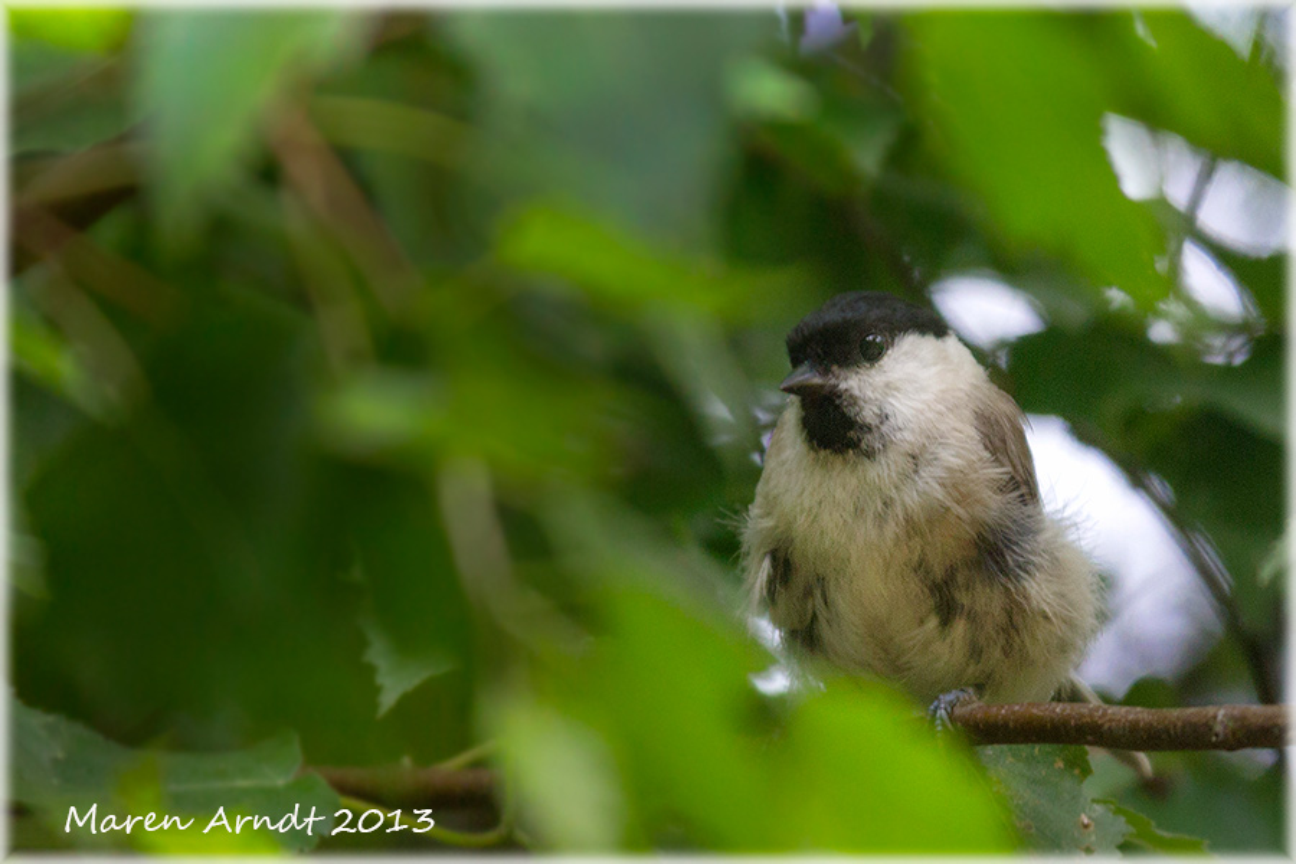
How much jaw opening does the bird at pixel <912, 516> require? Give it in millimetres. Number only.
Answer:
52
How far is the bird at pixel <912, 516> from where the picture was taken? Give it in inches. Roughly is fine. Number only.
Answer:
11
